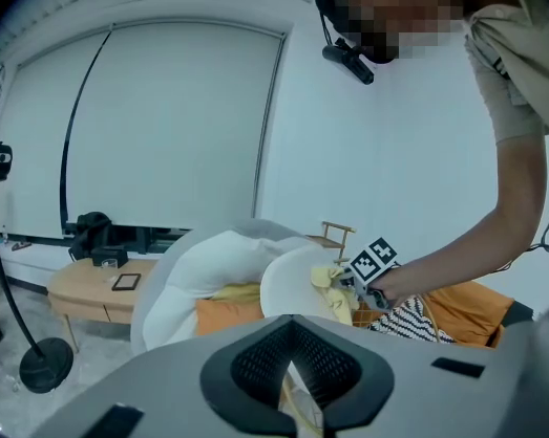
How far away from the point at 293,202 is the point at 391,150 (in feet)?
3.59

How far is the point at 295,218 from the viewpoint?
1227 millimetres

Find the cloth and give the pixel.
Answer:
[328, 282]

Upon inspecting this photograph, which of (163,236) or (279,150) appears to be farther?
(163,236)

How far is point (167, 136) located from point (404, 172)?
1.94 m

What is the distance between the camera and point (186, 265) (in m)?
0.38

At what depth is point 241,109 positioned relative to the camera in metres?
1.15

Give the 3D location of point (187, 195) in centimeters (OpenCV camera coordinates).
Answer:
(-66.6, -18.8, 115.1)

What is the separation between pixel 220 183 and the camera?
120.6 centimetres

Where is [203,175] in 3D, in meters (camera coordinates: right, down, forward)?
(-0.543, -0.336, 1.159)

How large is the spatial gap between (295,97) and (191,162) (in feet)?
3.02

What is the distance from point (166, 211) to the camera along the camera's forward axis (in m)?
1.12

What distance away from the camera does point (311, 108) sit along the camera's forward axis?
43.91 inches

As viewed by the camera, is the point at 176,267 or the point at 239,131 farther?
the point at 239,131

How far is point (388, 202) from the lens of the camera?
1259mm

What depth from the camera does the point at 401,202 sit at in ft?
3.74

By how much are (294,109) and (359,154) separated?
70.7 centimetres

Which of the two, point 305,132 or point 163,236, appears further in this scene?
point 163,236
